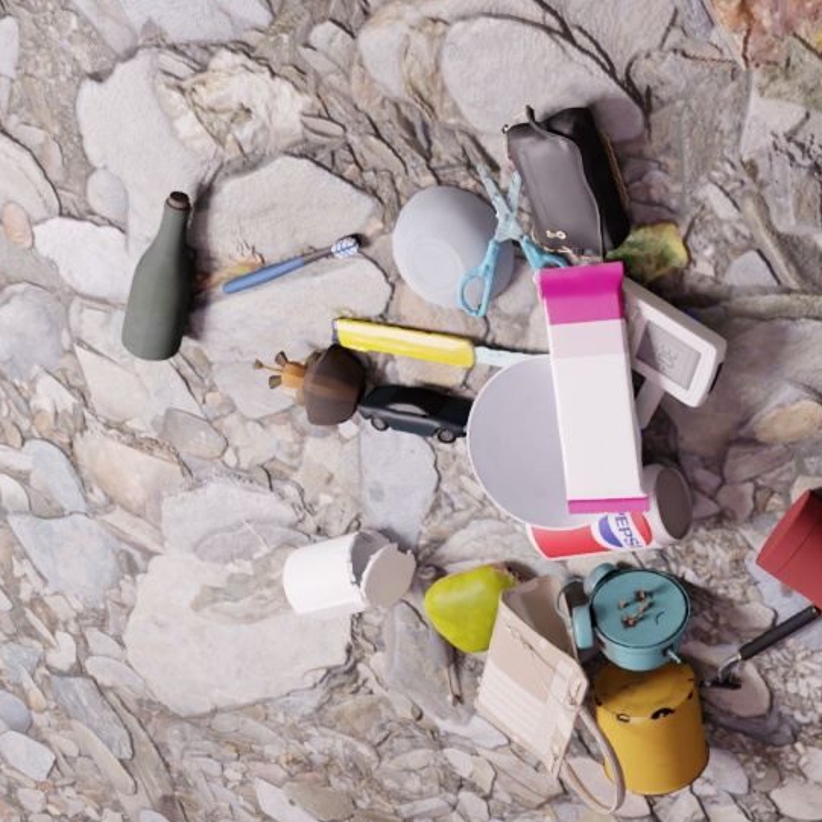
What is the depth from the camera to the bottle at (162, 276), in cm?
126.2
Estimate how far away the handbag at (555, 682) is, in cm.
128.5
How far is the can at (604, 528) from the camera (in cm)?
119.3
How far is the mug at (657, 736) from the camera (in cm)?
130.0
